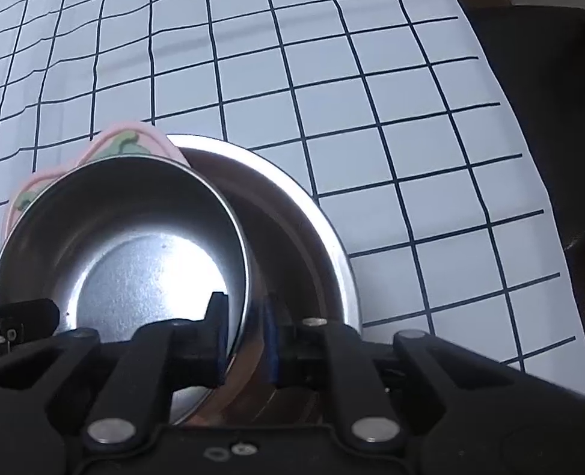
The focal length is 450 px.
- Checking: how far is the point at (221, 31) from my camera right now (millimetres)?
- Approximately 298 mm
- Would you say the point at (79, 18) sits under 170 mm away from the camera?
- Nope
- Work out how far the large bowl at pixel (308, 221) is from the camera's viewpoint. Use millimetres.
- Approximately 188 mm
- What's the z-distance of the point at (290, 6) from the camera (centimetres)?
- Approximately 30.0 cm
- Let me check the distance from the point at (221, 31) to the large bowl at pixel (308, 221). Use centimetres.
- Approximately 18.9 cm
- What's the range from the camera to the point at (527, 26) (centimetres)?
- Approximately 63.5 cm
